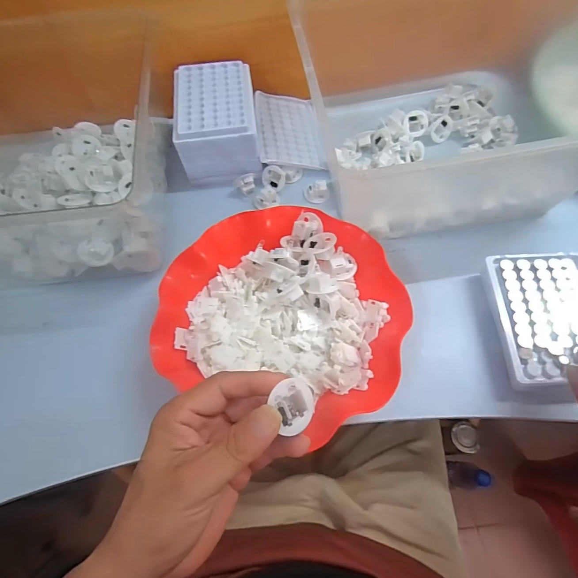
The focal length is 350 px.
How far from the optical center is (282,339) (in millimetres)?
342

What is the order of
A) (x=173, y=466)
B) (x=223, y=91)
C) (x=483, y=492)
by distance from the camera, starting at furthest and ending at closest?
1. (x=483, y=492)
2. (x=223, y=91)
3. (x=173, y=466)

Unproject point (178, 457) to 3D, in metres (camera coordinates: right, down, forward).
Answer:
(-0.064, 0.097, 0.205)

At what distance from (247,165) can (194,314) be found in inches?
8.60

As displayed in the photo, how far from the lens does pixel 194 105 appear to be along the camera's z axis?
42.9 centimetres

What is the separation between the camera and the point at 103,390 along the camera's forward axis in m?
0.558

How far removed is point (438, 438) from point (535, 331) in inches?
8.72

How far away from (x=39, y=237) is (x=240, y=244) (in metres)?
0.221

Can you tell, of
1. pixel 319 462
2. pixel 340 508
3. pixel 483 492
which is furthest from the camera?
pixel 483 492

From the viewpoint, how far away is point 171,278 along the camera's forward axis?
1.122ft

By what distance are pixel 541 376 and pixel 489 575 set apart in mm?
846

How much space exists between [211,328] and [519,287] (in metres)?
0.298

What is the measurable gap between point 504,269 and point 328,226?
183 millimetres

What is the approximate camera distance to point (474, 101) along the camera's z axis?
19.13 inches

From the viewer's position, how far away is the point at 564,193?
1.247 feet

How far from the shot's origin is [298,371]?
1.067 ft

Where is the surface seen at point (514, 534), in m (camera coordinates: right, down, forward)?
(0.542, 0.592, 0.853)

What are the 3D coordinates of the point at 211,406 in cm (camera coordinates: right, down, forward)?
(-4.9, 7.3, 22.1)

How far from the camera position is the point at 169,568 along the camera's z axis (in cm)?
19.7

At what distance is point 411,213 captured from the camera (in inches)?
15.97

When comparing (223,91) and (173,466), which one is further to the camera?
(223,91)

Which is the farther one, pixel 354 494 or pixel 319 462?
pixel 319 462

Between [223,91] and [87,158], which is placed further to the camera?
[223,91]
